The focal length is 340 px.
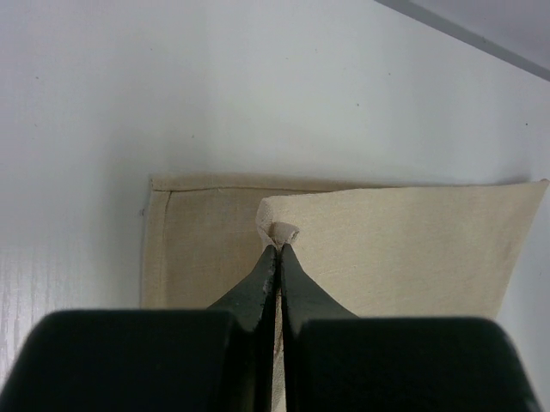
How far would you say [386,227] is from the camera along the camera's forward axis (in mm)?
305

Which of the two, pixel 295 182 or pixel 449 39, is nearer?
pixel 295 182

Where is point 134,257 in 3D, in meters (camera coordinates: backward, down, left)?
(-0.203, 0.030, 0.088)

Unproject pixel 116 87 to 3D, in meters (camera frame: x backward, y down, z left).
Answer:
(-0.206, -0.074, 0.101)

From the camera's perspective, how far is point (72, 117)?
193mm

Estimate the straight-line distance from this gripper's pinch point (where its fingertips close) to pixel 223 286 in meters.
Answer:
0.091

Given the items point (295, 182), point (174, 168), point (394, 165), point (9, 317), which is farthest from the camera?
point (394, 165)

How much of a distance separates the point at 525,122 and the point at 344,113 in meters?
0.336

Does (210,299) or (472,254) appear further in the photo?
(472,254)

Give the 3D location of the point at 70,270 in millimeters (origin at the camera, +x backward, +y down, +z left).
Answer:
(-186, 35, 116)

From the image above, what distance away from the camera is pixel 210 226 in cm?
22.7

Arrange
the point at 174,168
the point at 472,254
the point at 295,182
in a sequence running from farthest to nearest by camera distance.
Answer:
1. the point at 472,254
2. the point at 295,182
3. the point at 174,168

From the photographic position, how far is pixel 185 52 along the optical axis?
0.230 m

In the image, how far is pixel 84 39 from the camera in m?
0.200

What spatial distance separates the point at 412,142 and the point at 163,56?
0.804 ft

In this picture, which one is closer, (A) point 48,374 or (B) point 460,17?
(A) point 48,374

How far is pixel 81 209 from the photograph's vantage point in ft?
0.627

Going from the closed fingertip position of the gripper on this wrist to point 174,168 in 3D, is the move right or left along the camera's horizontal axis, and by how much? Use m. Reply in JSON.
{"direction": "left", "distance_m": 0.067}

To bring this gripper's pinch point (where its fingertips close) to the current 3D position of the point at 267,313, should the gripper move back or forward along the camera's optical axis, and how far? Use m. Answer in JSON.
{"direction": "back", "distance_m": 0.068}

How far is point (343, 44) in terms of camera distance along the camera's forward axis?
0.997 ft

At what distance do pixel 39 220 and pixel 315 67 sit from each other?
0.230 metres

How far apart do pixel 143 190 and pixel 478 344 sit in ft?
0.675

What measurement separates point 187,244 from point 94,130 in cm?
8.8

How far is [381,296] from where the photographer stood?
0.980ft

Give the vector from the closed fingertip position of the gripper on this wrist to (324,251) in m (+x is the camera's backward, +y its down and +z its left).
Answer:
(-0.118, 0.016, -0.037)

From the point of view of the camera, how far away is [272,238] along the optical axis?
6.28 inches
